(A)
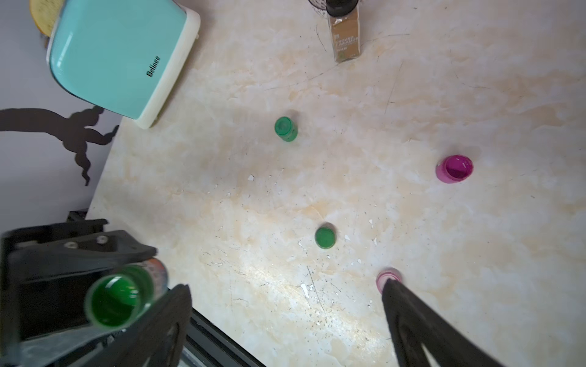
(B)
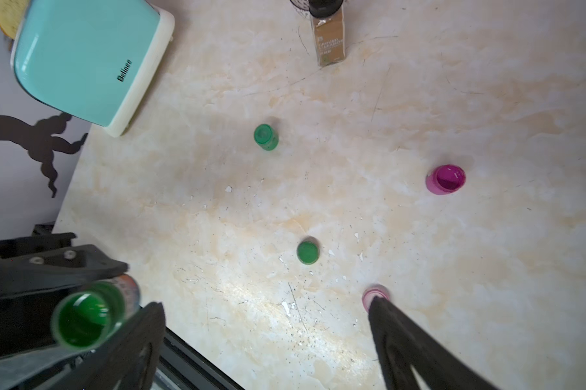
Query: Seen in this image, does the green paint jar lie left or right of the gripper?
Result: Left.
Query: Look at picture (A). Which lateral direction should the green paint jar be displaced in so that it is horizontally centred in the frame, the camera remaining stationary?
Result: Right.
